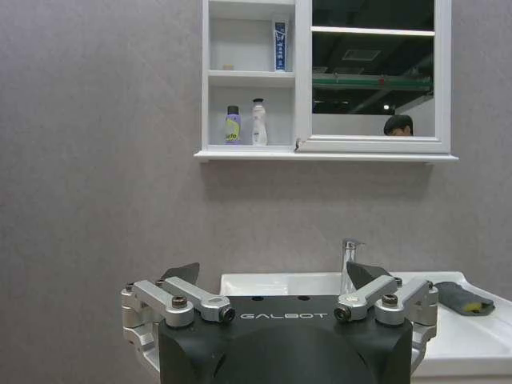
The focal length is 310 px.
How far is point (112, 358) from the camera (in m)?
1.02
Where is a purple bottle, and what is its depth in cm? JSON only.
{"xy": [234, 122], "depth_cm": 93.7}
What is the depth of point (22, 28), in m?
1.00
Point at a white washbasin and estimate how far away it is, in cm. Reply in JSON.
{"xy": [484, 354], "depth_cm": 58.6}
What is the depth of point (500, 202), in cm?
107.4
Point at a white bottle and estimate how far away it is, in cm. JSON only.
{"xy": [260, 139], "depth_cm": 95.1}
